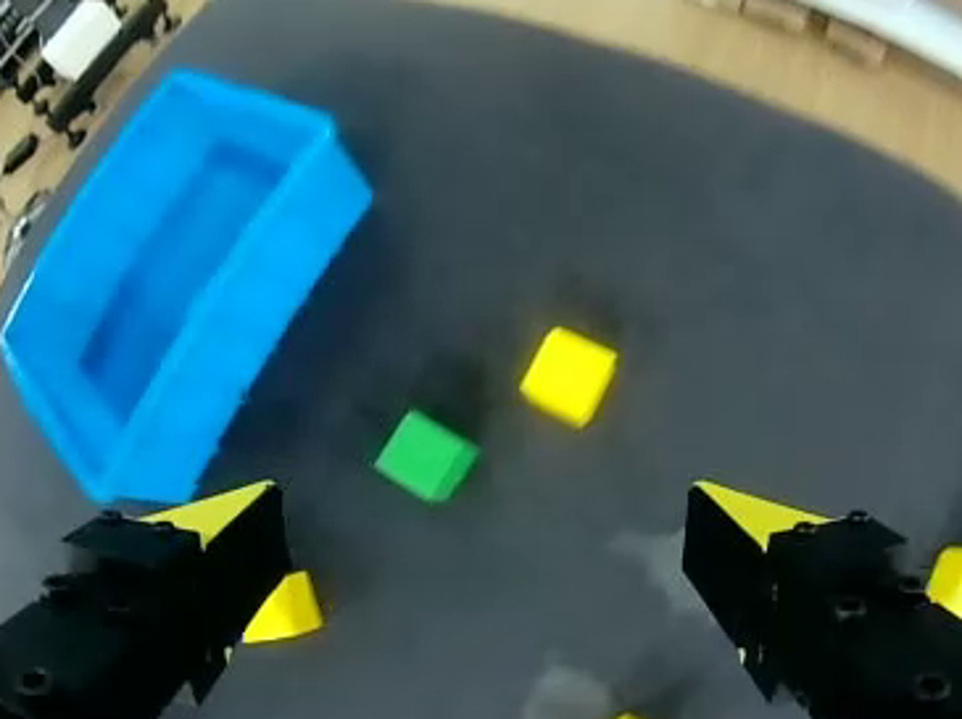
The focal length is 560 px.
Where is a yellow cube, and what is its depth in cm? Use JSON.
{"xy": [567, 380], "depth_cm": 22.9}
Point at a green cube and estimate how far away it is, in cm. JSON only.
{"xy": [425, 459], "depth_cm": 22.8}
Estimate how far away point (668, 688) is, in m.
0.197
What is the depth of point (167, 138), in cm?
32.1
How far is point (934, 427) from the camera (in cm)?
21.1
